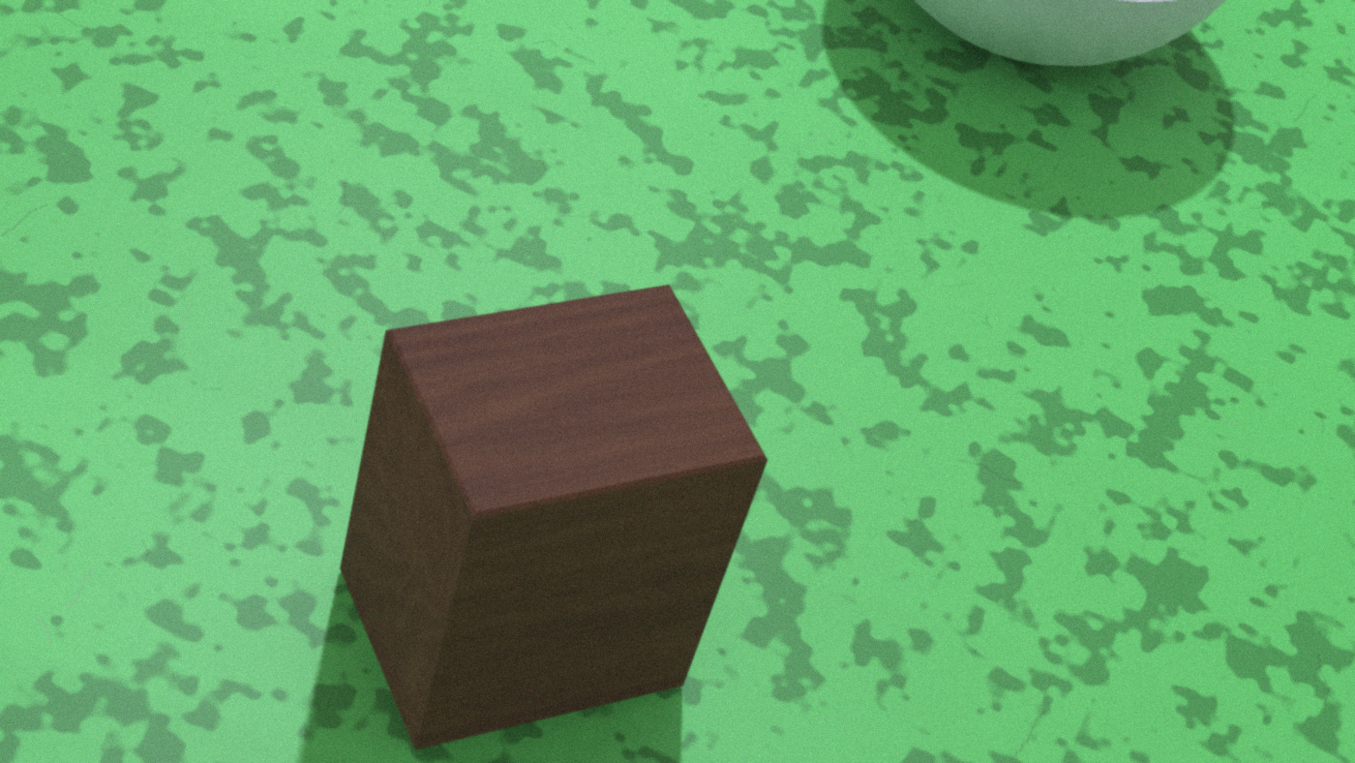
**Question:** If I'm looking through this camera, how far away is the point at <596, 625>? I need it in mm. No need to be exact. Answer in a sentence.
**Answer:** The point at <596, 625> sits about 355 millimetres away.

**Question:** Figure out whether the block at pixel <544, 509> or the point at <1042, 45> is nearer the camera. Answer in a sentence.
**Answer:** The block at pixel <544, 509> is closer to the camera.

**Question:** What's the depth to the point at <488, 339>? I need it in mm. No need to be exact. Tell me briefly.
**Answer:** About 343 millimetres from the camera.

